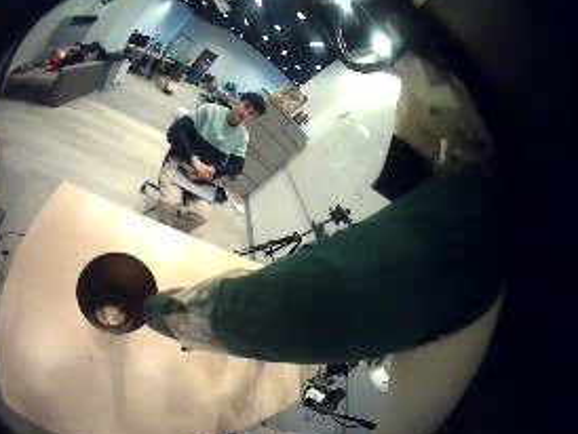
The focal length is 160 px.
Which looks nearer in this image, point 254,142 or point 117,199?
point 117,199

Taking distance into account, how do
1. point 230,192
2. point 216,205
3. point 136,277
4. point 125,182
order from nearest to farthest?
point 136,277 → point 125,182 → point 216,205 → point 230,192

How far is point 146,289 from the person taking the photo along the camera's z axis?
5.67 inches

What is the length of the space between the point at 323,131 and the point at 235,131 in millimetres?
1551

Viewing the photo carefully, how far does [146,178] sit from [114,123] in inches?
40.62

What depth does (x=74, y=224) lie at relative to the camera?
0.152 meters

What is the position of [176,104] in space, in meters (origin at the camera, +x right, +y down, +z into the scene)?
(-2.175, -2.719, 2.541)

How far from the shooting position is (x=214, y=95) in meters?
2.731

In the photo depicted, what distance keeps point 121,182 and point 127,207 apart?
0.960ft

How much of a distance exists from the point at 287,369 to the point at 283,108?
7.938ft

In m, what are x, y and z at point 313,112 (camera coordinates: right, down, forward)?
(0.542, -1.738, 2.565)

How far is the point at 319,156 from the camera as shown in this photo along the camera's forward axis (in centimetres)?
202.5

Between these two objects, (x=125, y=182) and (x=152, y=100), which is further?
(x=152, y=100)

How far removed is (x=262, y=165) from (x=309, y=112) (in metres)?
1.385

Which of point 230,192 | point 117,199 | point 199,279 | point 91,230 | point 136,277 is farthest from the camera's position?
point 230,192

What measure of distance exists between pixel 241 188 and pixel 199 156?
138.8cm

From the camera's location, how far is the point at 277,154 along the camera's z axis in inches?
86.78

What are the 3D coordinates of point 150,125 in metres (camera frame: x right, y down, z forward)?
(-1.801, -1.479, 1.536)

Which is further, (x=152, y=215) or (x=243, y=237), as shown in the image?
(x=243, y=237)

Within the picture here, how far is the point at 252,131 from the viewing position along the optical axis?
1.856m

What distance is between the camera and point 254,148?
79.94 inches

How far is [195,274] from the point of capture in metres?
0.455

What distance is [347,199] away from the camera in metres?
1.583
